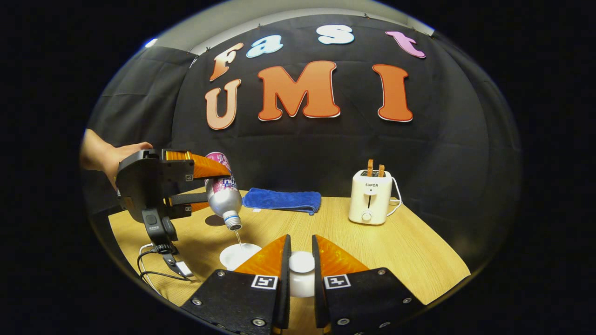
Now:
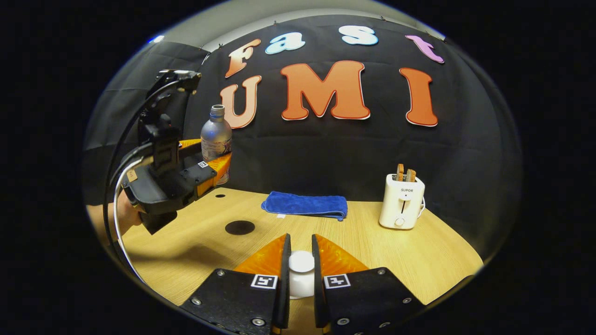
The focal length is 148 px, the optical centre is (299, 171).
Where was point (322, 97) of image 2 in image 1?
[294, 97]
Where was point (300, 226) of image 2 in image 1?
[271, 220]
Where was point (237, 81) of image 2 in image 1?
[220, 84]
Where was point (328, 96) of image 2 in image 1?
[300, 96]
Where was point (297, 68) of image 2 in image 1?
[273, 71]
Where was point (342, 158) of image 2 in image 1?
[314, 155]
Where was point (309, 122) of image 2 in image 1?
[283, 122]
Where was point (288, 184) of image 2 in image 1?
[266, 181]
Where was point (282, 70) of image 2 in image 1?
[259, 74]
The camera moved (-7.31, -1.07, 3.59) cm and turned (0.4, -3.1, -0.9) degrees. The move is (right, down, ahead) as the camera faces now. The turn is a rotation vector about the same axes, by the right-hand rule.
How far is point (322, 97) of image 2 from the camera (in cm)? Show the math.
Same point in image 1: (294, 97)
Lens distortion: too large to triangulate
Depth ~ 51.8 cm
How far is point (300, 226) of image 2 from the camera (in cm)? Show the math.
Same point in image 1: (271, 220)
Lens distortion: too large to triangulate
Depth ~ 43.3 cm
